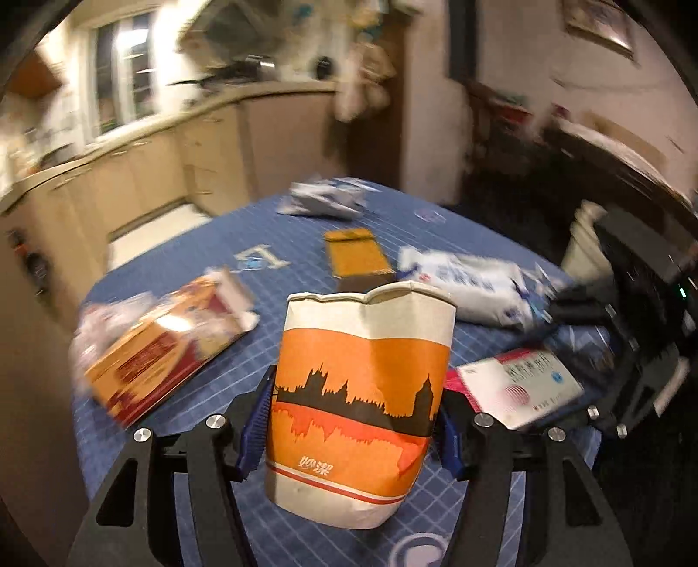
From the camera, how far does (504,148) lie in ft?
4.797

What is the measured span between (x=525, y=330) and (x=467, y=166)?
1623 mm

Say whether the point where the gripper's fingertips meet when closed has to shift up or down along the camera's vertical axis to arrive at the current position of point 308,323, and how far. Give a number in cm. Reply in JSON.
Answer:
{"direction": "up", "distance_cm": 2.5}

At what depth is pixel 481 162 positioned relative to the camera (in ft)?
4.563

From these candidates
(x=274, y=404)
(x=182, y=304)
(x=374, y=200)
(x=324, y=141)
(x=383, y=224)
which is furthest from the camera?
(x=324, y=141)

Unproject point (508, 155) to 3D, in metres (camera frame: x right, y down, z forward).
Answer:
(1.147, -1.012, 1.469)

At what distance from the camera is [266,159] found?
92.5 cm

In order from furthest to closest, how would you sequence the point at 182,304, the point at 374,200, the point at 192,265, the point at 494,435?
the point at 374,200 → the point at 192,265 → the point at 182,304 → the point at 494,435

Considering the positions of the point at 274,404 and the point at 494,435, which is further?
the point at 274,404

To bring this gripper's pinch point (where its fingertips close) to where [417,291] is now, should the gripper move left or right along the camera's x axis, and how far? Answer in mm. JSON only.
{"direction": "right", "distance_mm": 23}

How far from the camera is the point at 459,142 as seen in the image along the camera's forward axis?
132.8cm

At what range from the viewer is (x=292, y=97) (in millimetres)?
821

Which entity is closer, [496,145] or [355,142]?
[355,142]

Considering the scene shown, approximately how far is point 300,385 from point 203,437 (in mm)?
38

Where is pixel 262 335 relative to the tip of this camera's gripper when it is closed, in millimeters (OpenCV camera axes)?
(-75, 0, 97)

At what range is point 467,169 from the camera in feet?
4.816

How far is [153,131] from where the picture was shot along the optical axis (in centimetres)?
142.0

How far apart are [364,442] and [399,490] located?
2.1 centimetres

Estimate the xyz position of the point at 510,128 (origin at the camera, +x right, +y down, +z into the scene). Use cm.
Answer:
(114.1, -118.0, 134.6)

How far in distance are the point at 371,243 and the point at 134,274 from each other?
0.348 meters

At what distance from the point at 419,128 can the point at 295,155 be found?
57.7 cm

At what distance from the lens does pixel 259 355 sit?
0.692ft

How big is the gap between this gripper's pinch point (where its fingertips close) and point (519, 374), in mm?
133

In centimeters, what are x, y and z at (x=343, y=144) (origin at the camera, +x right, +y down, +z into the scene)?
(-2.4, -72.8, 113.8)

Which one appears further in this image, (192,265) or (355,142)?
(355,142)

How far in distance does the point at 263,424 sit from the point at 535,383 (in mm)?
182

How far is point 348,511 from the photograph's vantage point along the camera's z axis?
0.064m
